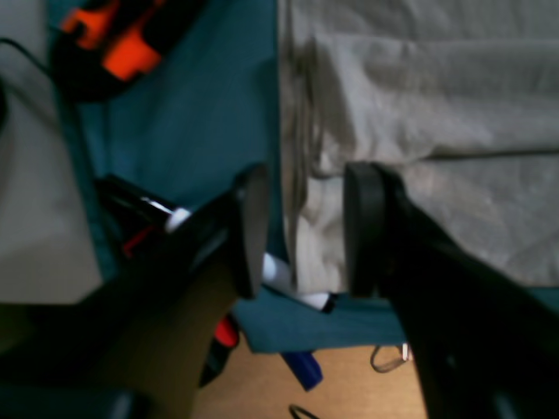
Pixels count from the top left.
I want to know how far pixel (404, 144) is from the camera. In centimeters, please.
Around 16.7 cm.
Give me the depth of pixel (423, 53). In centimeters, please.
It's roughly 16.5 cm from the lens.
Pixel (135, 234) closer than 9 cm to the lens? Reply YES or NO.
NO
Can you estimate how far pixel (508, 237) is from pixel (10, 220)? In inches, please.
11.9 in or so.
